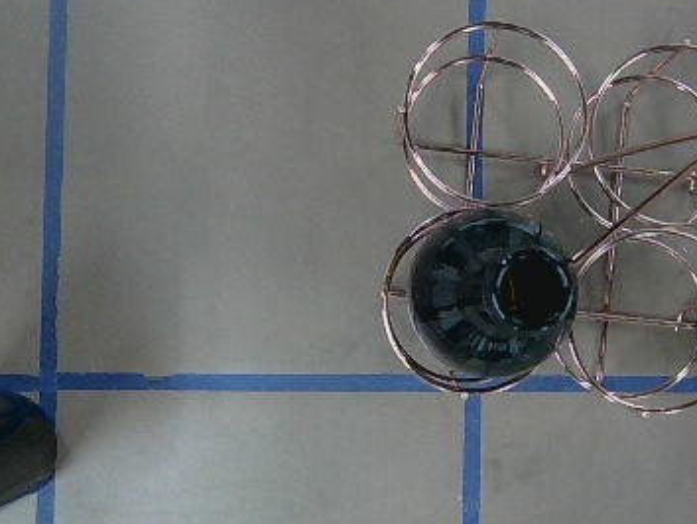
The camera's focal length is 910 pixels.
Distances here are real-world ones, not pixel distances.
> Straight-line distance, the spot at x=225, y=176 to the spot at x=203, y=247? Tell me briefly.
I get 4.3 cm.
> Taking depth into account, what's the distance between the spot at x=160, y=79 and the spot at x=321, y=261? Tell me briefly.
Around 14.0 cm.
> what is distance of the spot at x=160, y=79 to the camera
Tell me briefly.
54.4 cm or so.
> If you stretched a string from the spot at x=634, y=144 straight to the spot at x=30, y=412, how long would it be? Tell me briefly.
Somewhere around 37.8 cm.
